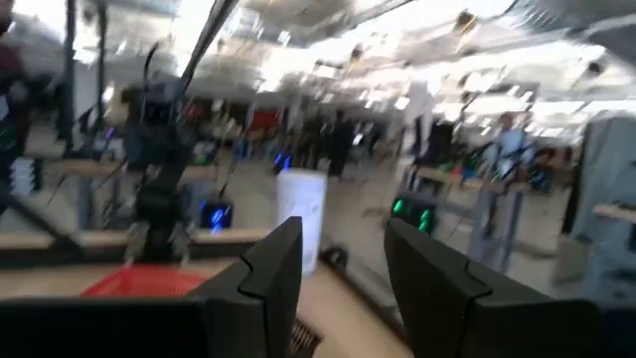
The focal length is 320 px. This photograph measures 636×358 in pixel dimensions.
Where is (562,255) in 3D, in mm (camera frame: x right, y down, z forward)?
(2823, 890, 3652)

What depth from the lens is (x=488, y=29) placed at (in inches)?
147.72

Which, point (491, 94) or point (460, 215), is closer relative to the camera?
point (460, 215)

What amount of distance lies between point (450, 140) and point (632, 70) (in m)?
2.206

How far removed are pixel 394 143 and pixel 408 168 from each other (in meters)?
0.939

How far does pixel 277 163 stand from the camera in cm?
514.7

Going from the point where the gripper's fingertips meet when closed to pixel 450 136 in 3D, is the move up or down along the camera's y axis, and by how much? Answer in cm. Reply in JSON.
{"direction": "up", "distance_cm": 51.6}

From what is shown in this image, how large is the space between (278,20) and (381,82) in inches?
67.99

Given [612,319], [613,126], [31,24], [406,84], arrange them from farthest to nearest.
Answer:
[406,84]
[613,126]
[31,24]
[612,319]

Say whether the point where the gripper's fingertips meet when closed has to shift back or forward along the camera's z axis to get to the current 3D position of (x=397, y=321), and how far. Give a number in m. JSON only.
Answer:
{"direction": "forward", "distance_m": 0.421}

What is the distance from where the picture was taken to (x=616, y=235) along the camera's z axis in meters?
2.388

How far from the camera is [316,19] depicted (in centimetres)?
435.4

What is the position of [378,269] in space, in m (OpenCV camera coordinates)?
(0.543, 0.815, 2.834)

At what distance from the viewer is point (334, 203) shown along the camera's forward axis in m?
4.947

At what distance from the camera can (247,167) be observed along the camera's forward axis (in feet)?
17.131

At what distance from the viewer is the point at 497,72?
13.478 feet

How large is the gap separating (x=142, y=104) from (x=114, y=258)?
0.343 meters

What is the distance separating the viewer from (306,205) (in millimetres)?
672

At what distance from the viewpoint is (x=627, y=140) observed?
325.3 cm

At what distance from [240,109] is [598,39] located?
452.8 centimetres

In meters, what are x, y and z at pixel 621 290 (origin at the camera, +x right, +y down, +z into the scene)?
(2.392, 0.890, 2.507)

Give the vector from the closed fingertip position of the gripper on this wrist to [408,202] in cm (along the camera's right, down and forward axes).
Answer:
(105.2, 26.9, 359.2)

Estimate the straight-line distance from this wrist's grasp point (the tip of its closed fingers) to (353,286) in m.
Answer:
0.582

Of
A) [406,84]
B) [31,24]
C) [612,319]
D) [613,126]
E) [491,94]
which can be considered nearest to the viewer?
[612,319]

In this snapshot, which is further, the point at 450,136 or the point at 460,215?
the point at 450,136

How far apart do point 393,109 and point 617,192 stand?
2749mm
